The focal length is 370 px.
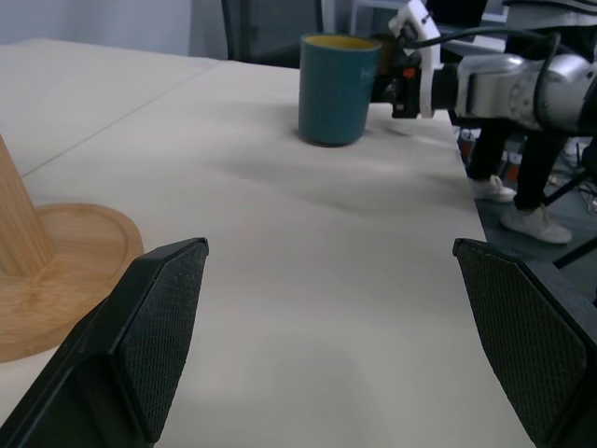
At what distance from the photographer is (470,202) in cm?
33.6

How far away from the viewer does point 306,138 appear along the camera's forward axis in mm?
419

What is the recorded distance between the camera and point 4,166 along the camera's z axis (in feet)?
0.59

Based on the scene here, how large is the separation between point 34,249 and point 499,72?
412mm

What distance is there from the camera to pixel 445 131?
47.0 centimetres

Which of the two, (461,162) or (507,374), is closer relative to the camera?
(507,374)

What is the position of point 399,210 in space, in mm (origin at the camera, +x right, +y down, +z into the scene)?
(87, -13, 316)

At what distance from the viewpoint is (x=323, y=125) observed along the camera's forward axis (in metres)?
0.40

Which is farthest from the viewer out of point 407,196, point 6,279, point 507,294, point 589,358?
point 407,196

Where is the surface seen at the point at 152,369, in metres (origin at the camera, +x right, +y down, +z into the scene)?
(-0.027, 0.026, 0.067)

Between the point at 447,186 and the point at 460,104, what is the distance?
0.10 metres

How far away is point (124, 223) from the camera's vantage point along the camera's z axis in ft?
0.83

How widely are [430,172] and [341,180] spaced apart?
0.10 meters

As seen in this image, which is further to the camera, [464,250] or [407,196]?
[407,196]

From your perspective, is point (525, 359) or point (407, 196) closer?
point (525, 359)

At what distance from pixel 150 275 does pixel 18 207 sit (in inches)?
6.74

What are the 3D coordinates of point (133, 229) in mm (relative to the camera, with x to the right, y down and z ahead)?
(-111, 2, 247)

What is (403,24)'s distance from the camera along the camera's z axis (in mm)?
385

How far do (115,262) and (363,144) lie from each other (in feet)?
0.95

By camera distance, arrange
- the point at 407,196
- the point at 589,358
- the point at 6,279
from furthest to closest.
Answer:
1. the point at 407,196
2. the point at 6,279
3. the point at 589,358

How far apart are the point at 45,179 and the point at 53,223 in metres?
0.10

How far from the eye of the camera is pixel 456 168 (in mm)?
388

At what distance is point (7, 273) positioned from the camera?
0.21 meters
